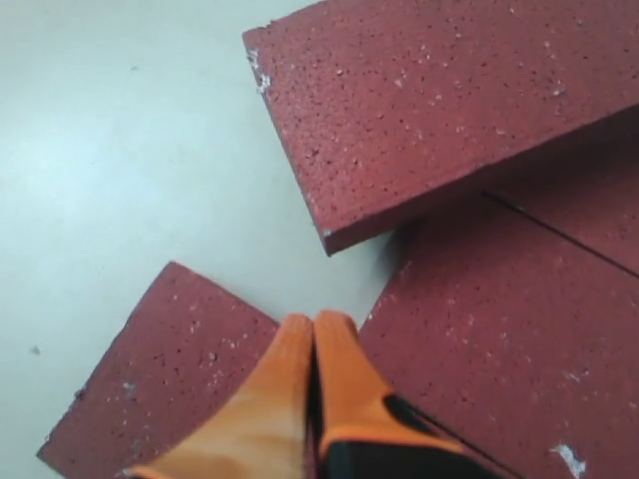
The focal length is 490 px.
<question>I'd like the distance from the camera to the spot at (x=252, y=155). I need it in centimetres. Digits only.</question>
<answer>34.9</answer>
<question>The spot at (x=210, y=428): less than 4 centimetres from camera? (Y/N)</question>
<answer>N.</answer>
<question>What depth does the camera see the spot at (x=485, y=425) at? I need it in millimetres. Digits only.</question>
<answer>250</answer>
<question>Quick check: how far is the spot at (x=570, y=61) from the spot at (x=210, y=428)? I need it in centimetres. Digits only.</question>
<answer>25.0</answer>
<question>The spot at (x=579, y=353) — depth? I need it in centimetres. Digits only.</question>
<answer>25.6</answer>
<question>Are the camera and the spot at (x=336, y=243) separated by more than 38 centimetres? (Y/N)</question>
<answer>N.</answer>
